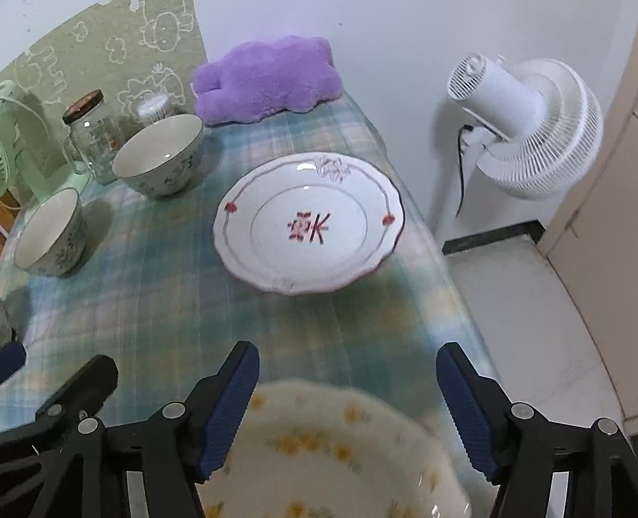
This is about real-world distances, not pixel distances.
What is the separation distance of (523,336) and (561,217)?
46.5 cm

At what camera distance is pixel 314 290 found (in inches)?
9.25

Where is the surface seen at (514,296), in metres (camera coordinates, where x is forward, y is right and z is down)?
(0.983, 0.701, 0.135)

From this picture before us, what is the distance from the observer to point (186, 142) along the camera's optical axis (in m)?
0.362

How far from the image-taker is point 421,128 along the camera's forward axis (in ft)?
2.058

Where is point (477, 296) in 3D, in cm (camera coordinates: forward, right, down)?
(100.6, 55.1, 13.0)

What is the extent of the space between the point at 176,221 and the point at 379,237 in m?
0.230

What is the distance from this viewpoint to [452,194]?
604mm

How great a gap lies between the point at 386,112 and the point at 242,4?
354mm

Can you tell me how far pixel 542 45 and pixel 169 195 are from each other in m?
0.792

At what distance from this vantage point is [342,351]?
0.238 metres

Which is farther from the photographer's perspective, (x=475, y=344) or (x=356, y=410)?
(x=475, y=344)

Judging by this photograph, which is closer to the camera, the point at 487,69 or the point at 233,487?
the point at 233,487

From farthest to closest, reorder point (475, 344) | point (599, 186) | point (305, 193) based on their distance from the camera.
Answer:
1. point (599, 186)
2. point (305, 193)
3. point (475, 344)

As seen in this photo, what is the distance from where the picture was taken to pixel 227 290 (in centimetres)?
28.0

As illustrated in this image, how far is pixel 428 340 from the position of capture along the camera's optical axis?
234 millimetres

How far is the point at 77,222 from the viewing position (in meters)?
0.289
